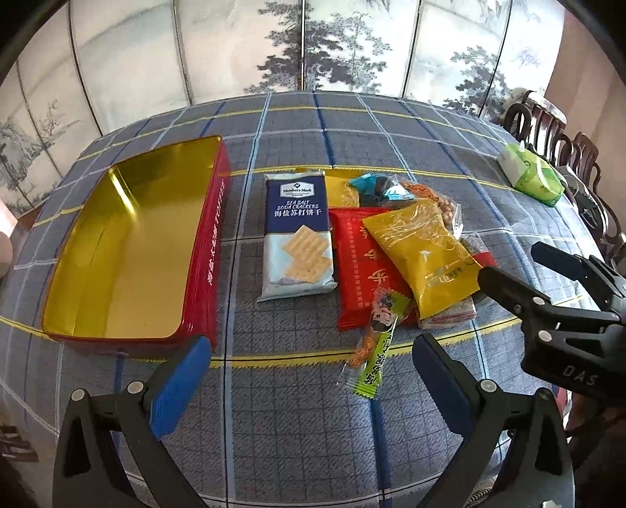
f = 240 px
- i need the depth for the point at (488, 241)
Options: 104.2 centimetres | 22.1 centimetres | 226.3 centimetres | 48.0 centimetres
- 22.1 centimetres
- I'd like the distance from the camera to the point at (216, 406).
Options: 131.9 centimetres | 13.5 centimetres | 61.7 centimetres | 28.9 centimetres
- 13.5 centimetres
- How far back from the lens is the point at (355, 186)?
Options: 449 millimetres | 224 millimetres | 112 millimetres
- 224 millimetres
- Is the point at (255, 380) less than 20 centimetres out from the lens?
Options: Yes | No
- Yes
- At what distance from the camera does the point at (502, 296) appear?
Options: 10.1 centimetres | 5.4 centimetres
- 10.1 centimetres
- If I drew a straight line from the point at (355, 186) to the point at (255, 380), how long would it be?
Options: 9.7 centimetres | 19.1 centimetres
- 19.1 centimetres
